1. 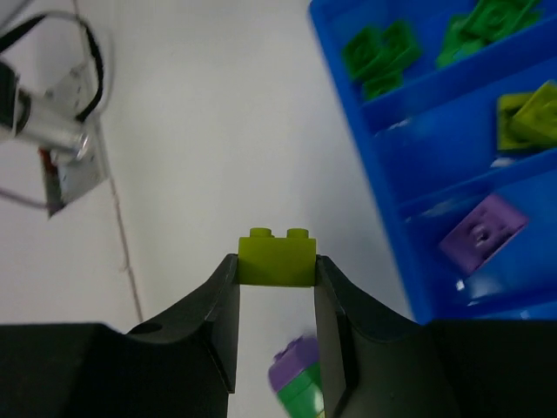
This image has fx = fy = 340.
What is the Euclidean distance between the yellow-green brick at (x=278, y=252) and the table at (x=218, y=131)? 11.2 in
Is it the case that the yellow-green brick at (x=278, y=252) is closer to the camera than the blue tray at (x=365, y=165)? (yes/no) yes
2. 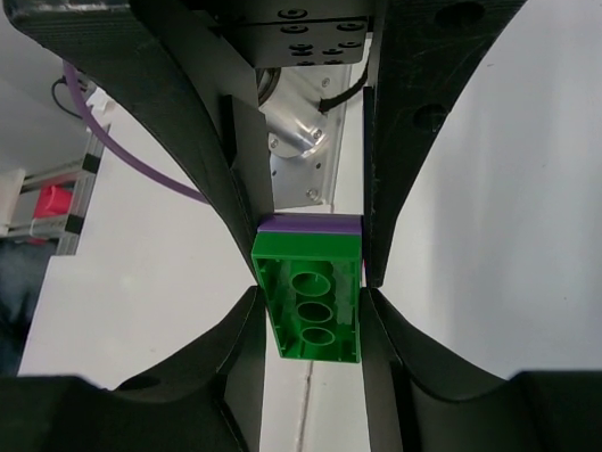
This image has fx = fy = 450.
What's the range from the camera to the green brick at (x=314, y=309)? 6.2 in
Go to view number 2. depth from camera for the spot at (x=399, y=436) 3.1 in
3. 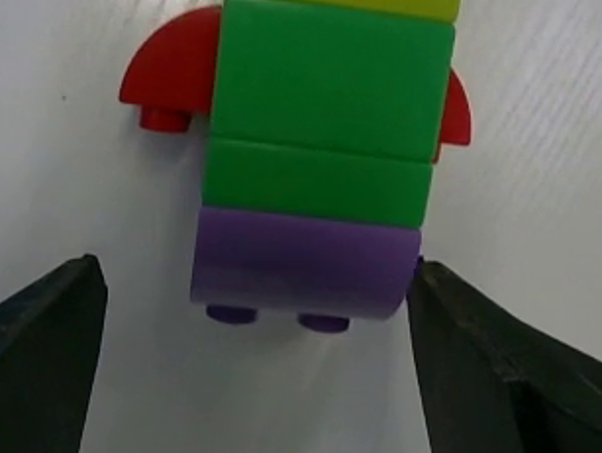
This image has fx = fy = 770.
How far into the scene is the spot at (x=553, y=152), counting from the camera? 6.8 in
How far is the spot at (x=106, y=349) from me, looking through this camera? 6.8 in
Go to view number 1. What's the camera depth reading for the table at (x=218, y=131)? 15.4 in
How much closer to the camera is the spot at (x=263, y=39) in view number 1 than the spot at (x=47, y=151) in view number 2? 48.8 in
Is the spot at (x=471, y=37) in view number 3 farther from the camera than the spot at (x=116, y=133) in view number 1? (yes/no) no
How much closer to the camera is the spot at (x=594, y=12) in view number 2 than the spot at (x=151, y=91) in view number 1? 5.0 in
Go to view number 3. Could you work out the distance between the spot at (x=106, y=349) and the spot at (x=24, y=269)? 1.0 in
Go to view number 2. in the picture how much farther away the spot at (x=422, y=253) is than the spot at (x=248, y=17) 9.7 in
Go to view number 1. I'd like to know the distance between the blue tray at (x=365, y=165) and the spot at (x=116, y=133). 14.9 in
